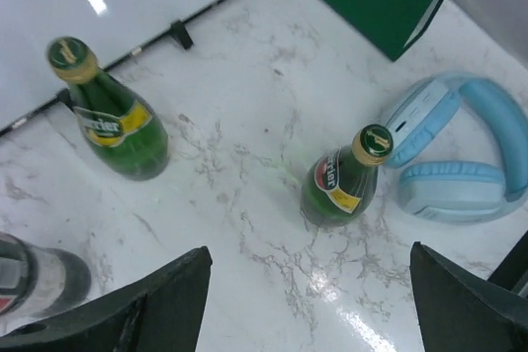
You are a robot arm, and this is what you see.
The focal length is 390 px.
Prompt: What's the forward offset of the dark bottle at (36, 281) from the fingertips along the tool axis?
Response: 5.8 centimeters

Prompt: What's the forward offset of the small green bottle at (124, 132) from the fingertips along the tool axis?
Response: 17.3 centimeters

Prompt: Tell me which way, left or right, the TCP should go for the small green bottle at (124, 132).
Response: Left

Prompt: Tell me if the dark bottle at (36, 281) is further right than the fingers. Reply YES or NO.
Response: NO

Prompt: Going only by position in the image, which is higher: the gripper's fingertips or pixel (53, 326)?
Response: The gripper's fingertips

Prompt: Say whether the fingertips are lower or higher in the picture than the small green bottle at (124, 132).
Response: Lower

